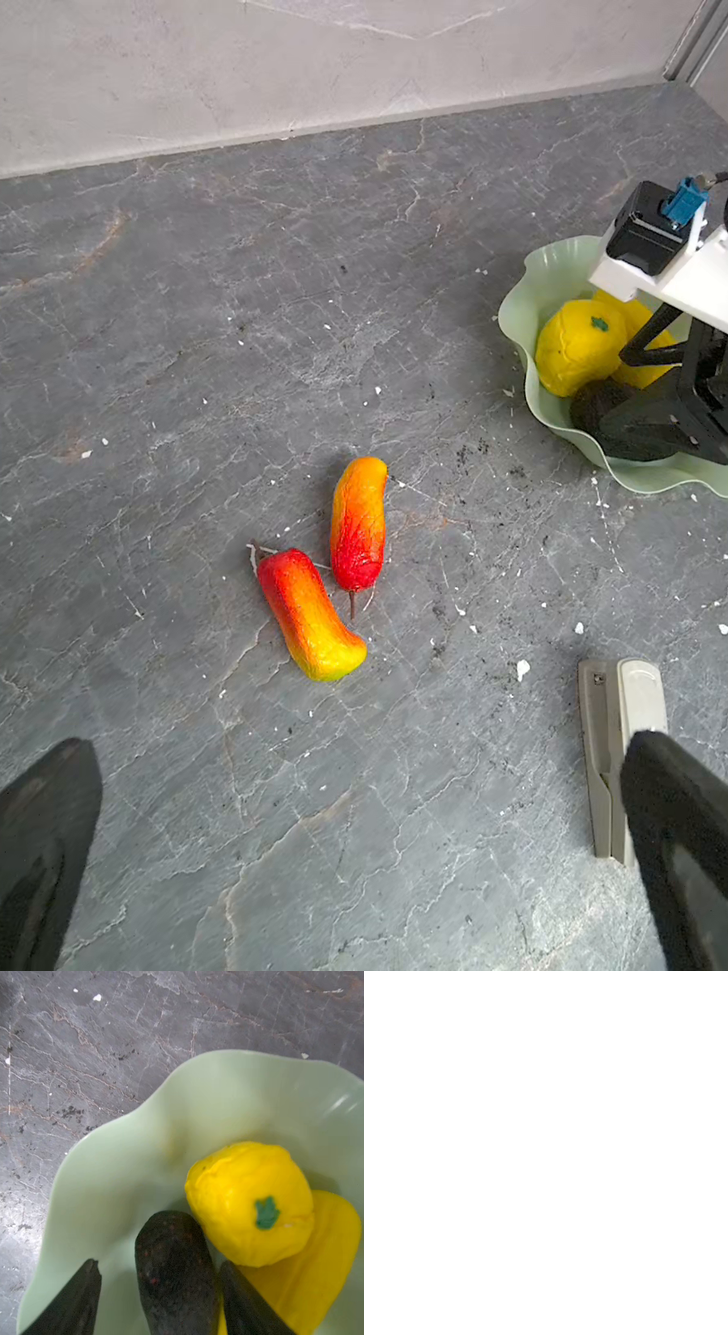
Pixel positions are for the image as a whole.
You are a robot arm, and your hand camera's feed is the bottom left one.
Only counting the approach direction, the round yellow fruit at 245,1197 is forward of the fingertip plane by 0.014 metres.
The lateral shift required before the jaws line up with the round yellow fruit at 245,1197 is 0.039 metres to the right.
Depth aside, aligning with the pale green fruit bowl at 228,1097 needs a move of 0.036 metres to the right and 0.062 metres up.
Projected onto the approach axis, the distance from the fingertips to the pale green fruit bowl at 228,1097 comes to 0.049 metres.
